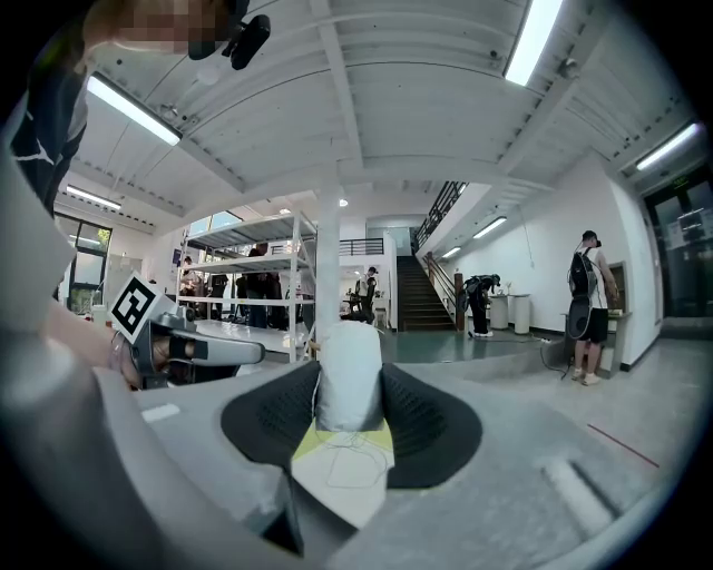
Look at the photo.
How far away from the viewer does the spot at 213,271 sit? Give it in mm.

Seen from the camera, the spot at 213,271 lies at a depth of 2061 mm.

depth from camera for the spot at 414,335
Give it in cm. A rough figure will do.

The spot at 414,335 lies at roughly 303 cm from the camera.

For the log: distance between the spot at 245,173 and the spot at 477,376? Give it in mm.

distance from the spot at 245,173 to the spot at 477,376 is roughly 4233 mm

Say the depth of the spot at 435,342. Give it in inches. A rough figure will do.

The distance between the lens and the spot at 435,342 is 100 in.

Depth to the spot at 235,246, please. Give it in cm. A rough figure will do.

The z-distance from the camera to the spot at 235,246 is 239 cm.

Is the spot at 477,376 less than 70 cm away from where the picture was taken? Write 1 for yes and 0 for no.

0

